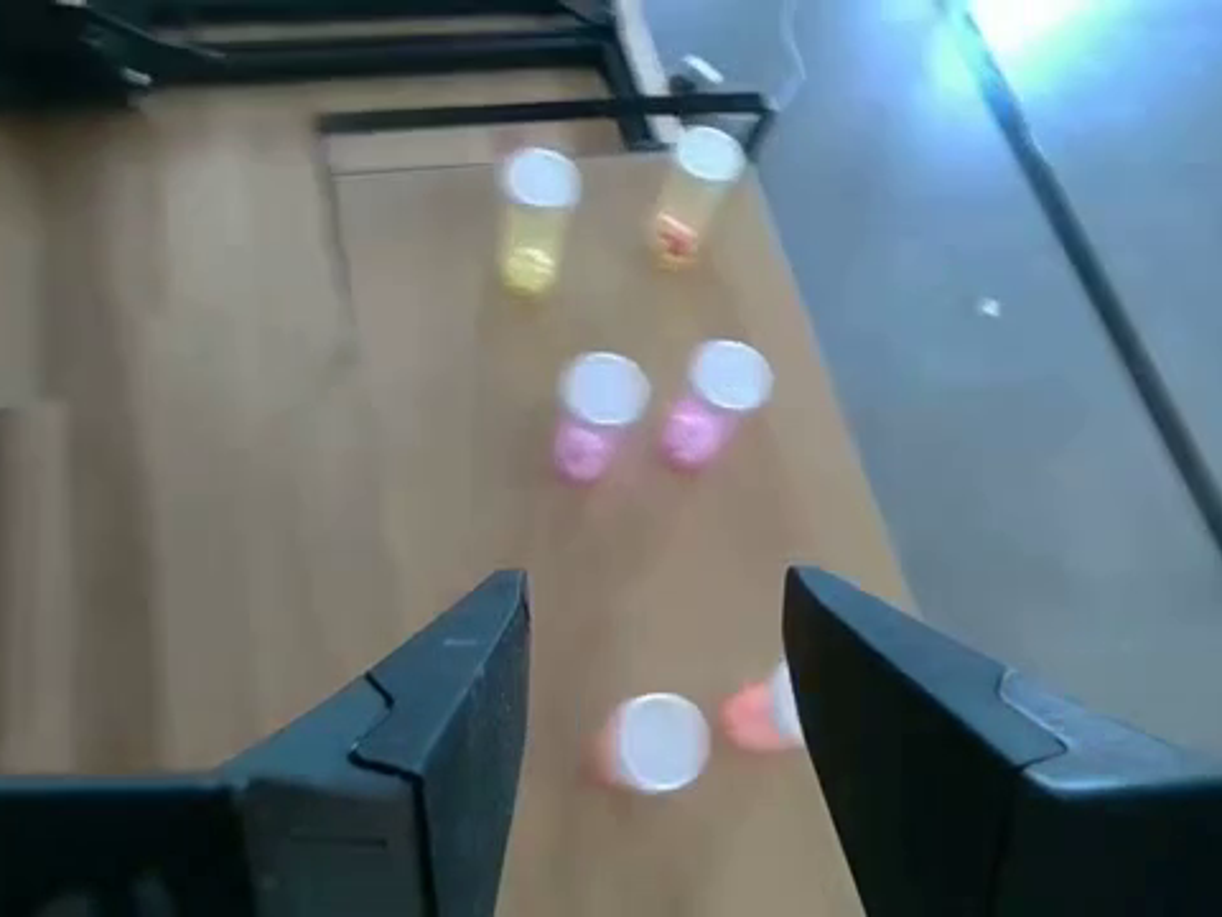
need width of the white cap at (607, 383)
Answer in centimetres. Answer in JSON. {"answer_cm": 2.8}
